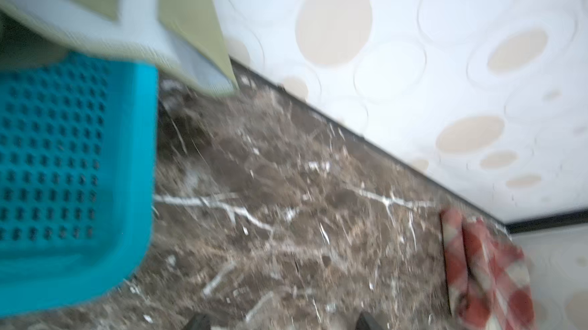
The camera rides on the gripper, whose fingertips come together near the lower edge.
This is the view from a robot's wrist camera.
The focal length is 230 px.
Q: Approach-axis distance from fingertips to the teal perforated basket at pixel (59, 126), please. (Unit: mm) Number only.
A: 155
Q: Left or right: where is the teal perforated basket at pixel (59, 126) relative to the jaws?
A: left
